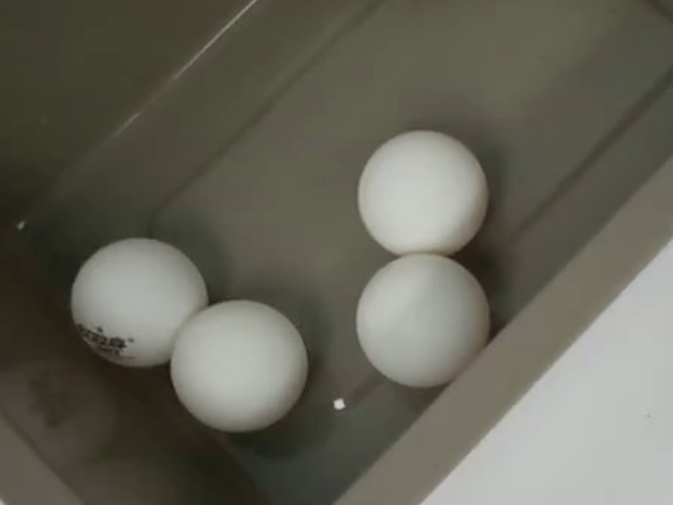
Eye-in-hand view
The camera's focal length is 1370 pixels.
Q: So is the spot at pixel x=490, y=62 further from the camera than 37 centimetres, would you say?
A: yes
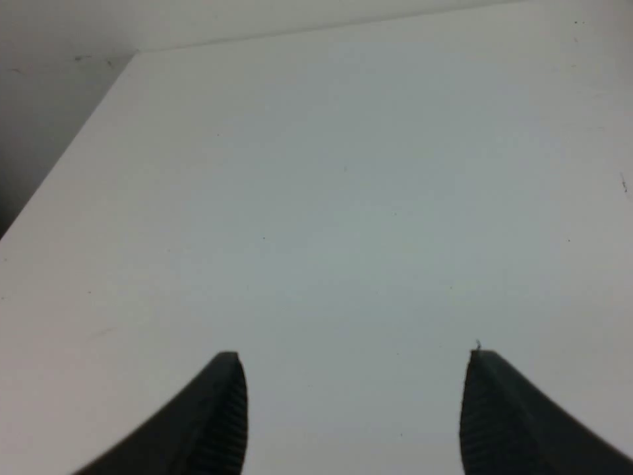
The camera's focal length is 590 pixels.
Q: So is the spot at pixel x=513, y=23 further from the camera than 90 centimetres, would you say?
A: no
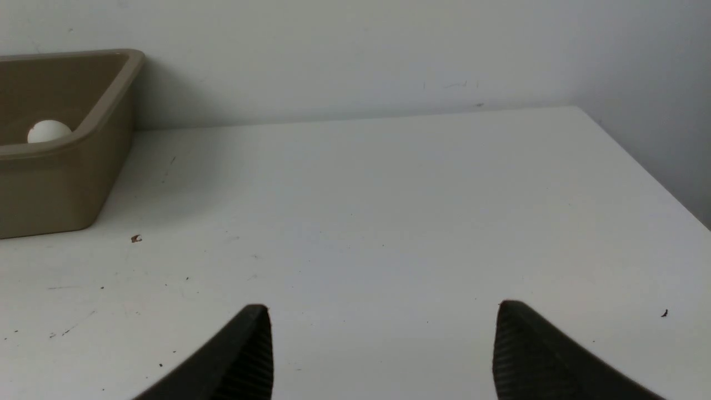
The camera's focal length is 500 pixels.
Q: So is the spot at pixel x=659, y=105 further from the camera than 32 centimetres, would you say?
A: yes
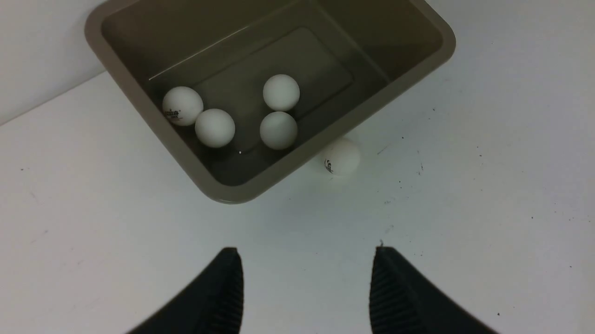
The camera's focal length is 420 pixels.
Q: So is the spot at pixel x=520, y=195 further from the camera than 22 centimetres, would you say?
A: yes
